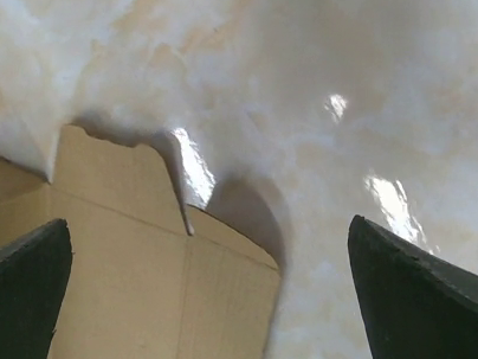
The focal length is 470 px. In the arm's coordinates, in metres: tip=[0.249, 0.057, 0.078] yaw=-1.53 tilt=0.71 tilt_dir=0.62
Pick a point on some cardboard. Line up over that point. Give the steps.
Cardboard: at (157, 346)
Spot straight below the gripper: (276, 171)
Error right in the picture ≈ -0.068 m
Error up in the picture ≈ -0.119 m
Picture right, in the arm's axes = (cos(yaw), sin(yaw)) = (cos(-1.53), sin(-1.53)) = (0.041, -0.999)
Picture up, in the arm's axes = (-sin(yaw), cos(yaw)) = (0.999, 0.041)
Move = error right · picture right + error up · picture up = -0.068 · (0.041, -0.999) + (-0.119) · (0.999, 0.041) = (-0.122, 0.063) m
Target = tip + move = (0.249, 0.057) + (-0.122, 0.063) = (0.127, 0.120) m
Length of the move = √((-0.122)² + 0.063²) = 0.137 m
Lined up before the move (within 0.02 m)? 0.137 ≥ 0.02, so no
